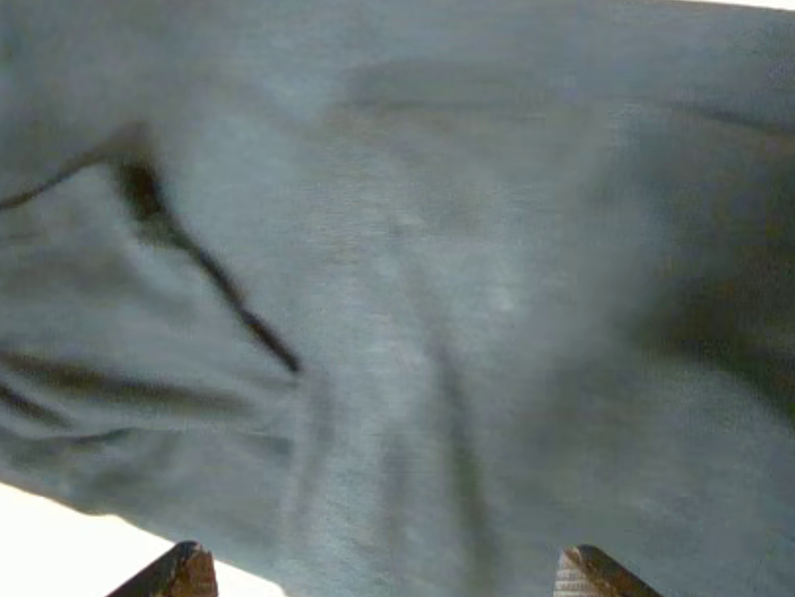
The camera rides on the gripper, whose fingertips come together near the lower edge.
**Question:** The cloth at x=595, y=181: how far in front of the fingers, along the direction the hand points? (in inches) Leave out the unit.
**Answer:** 3.3

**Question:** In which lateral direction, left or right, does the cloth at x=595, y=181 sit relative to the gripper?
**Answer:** right

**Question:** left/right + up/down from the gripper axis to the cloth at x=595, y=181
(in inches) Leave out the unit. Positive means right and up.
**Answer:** 2.0, 1.7

